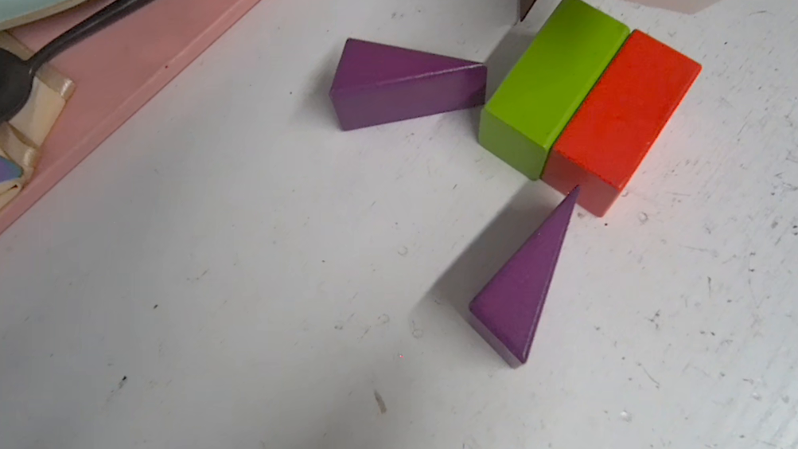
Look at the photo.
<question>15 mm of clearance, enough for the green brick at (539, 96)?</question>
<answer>nope</answer>
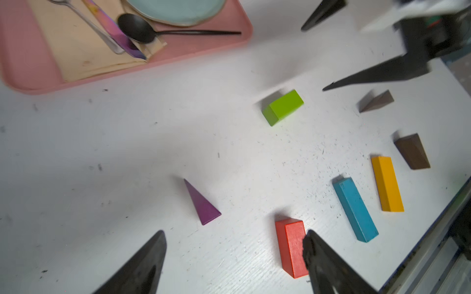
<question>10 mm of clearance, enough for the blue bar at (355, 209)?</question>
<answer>nope</answer>
